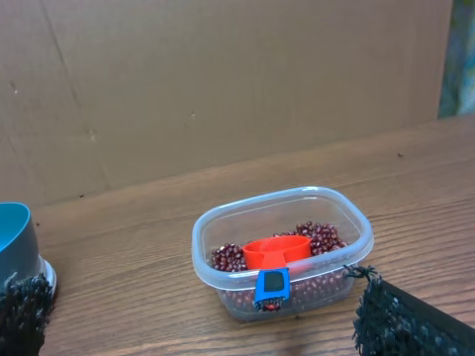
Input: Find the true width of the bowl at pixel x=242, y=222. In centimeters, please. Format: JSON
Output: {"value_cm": 15.1}
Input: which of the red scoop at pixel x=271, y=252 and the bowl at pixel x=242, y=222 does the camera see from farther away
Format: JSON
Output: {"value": "bowl"}
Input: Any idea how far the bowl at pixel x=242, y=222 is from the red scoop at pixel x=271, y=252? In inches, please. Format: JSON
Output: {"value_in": 3.1}
